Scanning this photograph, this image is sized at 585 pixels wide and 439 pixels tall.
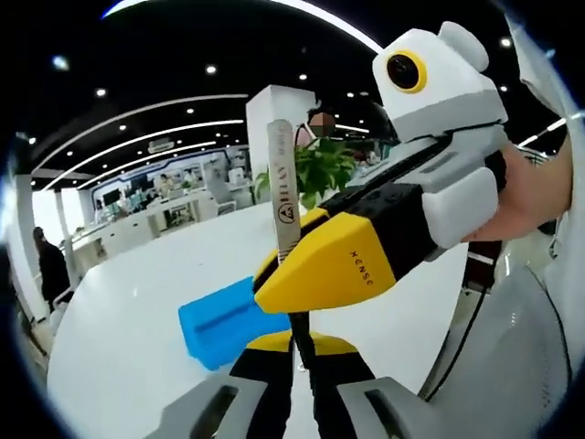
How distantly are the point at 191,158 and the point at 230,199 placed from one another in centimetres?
321.2

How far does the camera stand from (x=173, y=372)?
0.20 metres

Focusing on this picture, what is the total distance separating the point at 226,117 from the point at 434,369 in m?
5.47

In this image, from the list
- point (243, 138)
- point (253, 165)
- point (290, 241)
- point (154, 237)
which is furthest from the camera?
point (243, 138)

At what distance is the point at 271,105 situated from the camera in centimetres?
266.9

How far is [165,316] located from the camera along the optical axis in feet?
1.04

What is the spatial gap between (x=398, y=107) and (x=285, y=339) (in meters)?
0.15

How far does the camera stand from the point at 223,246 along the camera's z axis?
64.2 cm

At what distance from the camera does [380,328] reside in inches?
10.46

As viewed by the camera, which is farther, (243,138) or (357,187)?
(243,138)

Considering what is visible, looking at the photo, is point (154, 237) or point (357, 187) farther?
point (154, 237)

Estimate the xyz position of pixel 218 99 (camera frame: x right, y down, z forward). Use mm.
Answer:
(-1752, -2890, 2967)

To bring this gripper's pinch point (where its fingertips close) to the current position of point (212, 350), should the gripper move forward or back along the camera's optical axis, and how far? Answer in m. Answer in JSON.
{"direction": "forward", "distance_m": 0.091}

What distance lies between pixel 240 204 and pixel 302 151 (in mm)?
2702

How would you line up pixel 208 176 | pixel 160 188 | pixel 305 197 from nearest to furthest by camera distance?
pixel 305 197, pixel 208 176, pixel 160 188

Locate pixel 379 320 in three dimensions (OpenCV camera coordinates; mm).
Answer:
(128, 138, 283)

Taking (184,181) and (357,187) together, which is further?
(184,181)

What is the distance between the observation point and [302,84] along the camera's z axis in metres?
2.76

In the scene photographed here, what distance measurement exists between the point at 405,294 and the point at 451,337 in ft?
0.44

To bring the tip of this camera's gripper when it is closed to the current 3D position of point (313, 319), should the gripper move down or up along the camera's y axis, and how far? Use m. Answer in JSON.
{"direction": "down", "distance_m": 0.081}

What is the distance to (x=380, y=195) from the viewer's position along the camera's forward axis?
0.06 metres

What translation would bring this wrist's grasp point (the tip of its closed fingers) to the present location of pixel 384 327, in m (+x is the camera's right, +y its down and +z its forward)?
(0.127, 0.086, 0.151)

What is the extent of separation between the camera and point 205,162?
177.41 inches

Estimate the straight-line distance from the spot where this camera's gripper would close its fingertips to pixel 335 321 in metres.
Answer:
0.21

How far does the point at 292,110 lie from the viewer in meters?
2.90

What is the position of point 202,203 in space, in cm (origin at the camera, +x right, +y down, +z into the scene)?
(-148.0, -50.6, 253.4)

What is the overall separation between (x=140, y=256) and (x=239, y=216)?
571 millimetres
